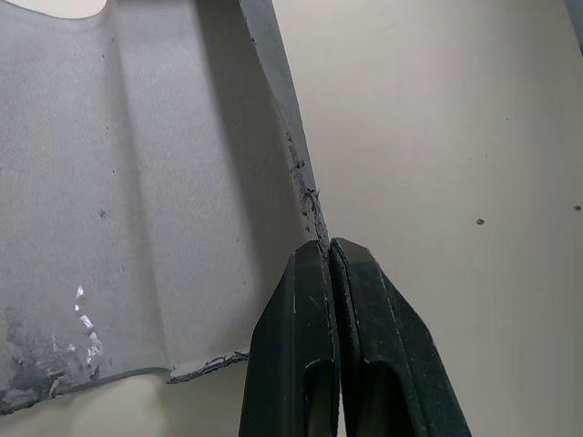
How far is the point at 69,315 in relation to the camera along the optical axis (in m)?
0.106

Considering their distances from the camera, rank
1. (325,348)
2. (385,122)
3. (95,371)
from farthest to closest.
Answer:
1. (385,122)
2. (95,371)
3. (325,348)

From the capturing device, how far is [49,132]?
12.9cm

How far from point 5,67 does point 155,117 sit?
0.060m

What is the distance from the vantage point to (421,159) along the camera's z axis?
0.139 metres

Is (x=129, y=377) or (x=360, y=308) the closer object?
(x=360, y=308)

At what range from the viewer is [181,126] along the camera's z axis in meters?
0.134

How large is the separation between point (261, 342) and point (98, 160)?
0.100m

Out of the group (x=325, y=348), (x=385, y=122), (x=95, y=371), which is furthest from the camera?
(x=385, y=122)

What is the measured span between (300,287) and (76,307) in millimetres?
76

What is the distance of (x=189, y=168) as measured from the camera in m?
0.127

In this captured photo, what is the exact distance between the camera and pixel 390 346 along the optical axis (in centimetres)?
6.1

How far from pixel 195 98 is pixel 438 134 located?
9.6 cm

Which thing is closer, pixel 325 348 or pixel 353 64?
pixel 325 348

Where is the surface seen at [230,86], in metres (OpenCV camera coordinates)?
(-0.024, -0.052, 0.139)

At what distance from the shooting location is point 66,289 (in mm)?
108

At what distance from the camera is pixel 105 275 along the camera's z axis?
0.112m

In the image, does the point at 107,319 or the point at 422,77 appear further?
the point at 422,77

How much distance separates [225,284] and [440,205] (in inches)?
3.31

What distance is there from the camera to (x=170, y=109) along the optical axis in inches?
5.38

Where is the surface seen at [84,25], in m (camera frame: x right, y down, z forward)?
(-0.084, -0.079, 0.143)

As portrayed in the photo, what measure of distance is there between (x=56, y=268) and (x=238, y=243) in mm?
56

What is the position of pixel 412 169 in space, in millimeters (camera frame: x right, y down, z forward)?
(46, -20, 138)
